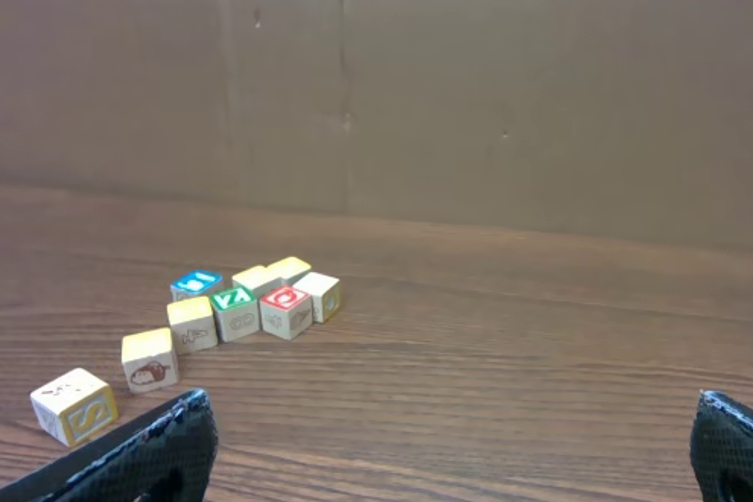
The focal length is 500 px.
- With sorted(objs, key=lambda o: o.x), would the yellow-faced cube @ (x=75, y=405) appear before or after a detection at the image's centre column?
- Before.
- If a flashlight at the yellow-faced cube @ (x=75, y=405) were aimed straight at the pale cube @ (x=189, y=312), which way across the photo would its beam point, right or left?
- Right.
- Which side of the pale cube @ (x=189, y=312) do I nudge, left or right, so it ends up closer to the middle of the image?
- Left.
